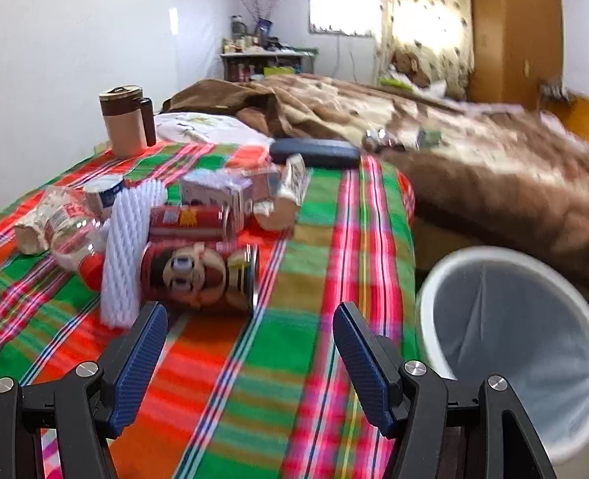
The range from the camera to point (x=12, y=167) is 82.7 centimeters.
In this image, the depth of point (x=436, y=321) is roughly 29.0 centimeters.
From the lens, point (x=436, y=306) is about 25.9 centimeters away.
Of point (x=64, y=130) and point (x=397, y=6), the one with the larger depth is point (x=397, y=6).
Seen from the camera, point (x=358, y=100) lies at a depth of 126.7 centimeters.
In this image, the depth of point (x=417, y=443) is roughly 5.2 centimeters.
